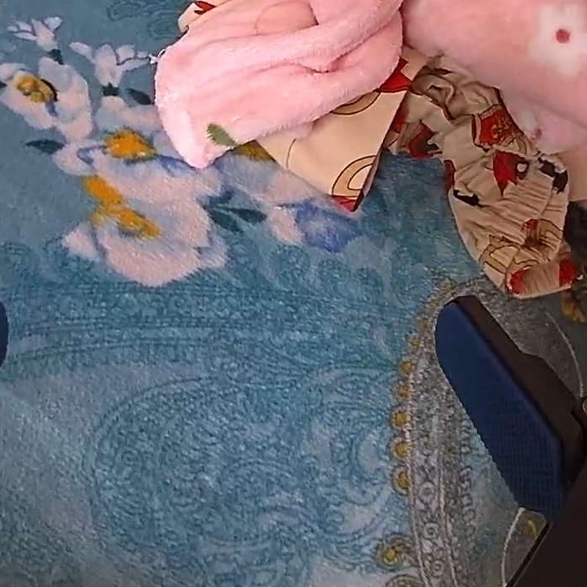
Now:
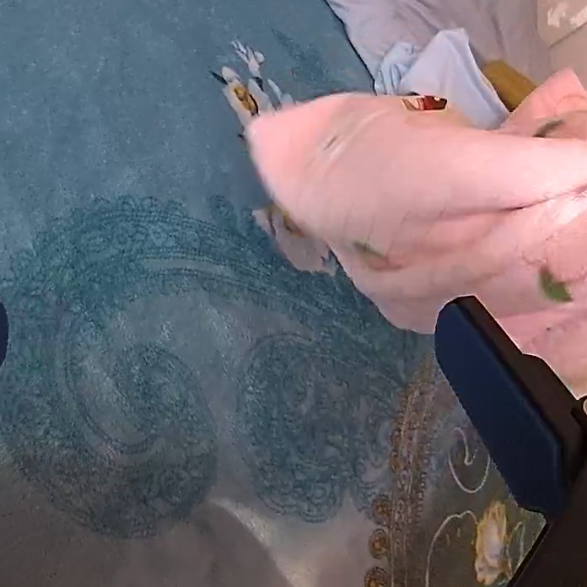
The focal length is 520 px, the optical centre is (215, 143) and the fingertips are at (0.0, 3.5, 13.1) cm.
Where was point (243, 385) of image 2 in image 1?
[95, 483]
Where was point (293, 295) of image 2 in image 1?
[154, 327]
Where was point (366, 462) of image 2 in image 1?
[345, 506]
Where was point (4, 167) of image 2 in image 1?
out of view
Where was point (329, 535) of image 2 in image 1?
out of view
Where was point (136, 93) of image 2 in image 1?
out of view
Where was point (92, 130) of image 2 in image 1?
out of view
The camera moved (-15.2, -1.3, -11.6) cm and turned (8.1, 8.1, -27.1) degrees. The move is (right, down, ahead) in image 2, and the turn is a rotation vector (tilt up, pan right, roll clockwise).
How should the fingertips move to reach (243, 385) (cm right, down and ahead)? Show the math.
Same point in image 1: (95, 483)
Lens distortion: too large to triangulate
Depth: about 26.2 cm
Right of the camera: about 1.5 cm
Down from the camera: about 13.3 cm
From the fingertips = (right, down, depth) - fingertips = (1.5, 13.3, 26.2) - (0.0, 3.5, 13.1) = (1.5, 9.8, 13.1) cm
Between the fingers? no
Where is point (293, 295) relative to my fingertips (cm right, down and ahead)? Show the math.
Same point in image 1: (154, 327)
Lens distortion: small
With the camera's turn undone = (154, 327) rotated by (-8.1, -8.1, 27.1) degrees = (-30, 349)
Parallax in x = -30 - 293 = -323 px
Pixels from centre = -30 - 215 = -245 px
Depth = (focal length * move right - pixels from centre * move ahead) / parallax = (520 * (-15.2) - (-245) * (-11.6)) / (-323) = (-7904 - 2842) / (-323) = -10746 / (-323) = 33.3 cm
Right of the camera: about 5.2 cm
Down from the camera: about 10.2 cm
From the fingertips = (right, down, depth) - fingertips = (5.2, 10.2, 33.3) - (0.0, 3.5, 13.1) = (5.2, 6.7, 20.2) cm
Between the fingers? no
